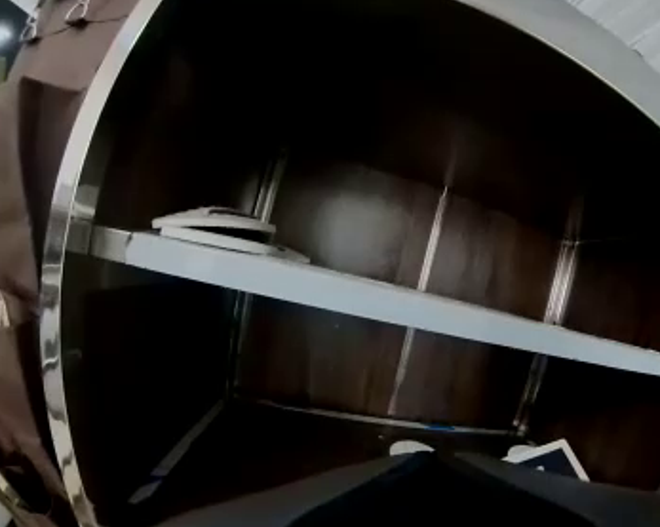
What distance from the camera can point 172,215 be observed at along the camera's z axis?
9.88 inches

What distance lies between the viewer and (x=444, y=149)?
0.419 metres

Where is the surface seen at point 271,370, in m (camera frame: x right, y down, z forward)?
(-0.134, 0.222, 0.606)

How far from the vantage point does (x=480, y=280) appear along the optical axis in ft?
1.875

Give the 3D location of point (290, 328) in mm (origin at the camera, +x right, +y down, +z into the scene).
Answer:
(-86, 133, 609)

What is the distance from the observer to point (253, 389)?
60.6cm

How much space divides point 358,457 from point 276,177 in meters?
0.561

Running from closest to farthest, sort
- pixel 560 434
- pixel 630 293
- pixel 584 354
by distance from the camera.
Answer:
pixel 584 354 → pixel 630 293 → pixel 560 434

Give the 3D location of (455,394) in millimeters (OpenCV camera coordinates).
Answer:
(278, 303, 568)

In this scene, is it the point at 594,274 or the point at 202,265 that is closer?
the point at 202,265

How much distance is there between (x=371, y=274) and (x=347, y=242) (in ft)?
0.273

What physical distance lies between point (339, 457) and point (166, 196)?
0.446 metres

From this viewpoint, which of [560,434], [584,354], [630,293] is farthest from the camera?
[560,434]

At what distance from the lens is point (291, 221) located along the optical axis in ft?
2.008

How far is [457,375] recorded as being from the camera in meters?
0.571

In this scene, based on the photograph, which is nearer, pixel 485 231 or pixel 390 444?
pixel 390 444

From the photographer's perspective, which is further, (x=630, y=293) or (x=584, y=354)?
(x=630, y=293)

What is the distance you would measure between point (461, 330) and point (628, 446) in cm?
46.7

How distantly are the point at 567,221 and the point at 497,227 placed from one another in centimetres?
15.8

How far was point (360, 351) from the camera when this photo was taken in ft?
1.943

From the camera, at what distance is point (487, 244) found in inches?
22.60

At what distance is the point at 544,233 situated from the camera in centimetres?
56.6

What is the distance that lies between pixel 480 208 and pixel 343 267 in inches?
12.93
